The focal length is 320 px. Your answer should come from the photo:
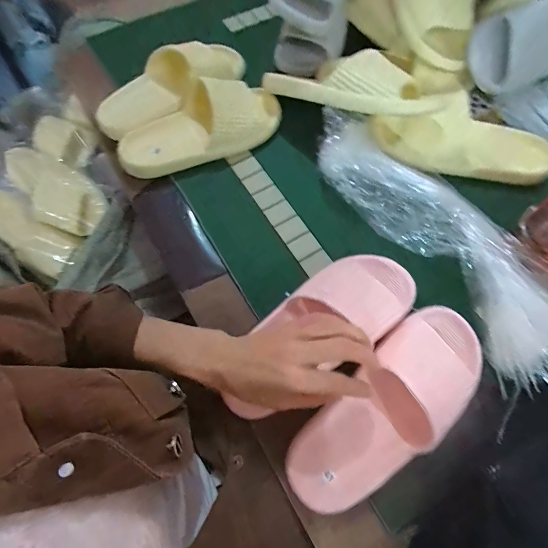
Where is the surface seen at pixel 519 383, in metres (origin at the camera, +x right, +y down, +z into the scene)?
(0.261, 0.116, 0.342)

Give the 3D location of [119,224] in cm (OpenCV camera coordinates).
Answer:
(-26.0, -8.2, 53.9)

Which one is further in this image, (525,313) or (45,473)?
(525,313)

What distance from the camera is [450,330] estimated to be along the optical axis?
37.3 centimetres

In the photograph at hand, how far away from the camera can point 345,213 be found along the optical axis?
517 mm

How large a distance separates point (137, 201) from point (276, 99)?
0.890 ft

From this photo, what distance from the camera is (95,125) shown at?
54.5 cm

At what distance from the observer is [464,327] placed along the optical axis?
37.1 cm

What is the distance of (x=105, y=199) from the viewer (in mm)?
580

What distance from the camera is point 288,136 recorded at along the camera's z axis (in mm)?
502

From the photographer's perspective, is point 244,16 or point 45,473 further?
point 244,16

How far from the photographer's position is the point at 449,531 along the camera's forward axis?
314mm

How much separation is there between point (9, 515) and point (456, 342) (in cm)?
40.2

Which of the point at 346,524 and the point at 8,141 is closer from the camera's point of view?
the point at 346,524

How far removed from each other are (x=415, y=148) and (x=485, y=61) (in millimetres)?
188

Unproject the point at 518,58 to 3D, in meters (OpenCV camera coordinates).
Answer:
(0.375, -0.330, 0.491)

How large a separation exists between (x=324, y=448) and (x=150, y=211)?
16.36 inches

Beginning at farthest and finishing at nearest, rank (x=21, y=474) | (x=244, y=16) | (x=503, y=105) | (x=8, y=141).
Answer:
(x=8, y=141), (x=244, y=16), (x=503, y=105), (x=21, y=474)

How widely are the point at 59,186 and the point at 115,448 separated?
0.55 metres

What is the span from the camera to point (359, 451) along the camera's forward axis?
32.8cm

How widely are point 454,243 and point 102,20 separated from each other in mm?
741

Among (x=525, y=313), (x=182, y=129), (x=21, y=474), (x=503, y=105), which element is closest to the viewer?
(x=21, y=474)

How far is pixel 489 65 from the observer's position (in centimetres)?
49.1
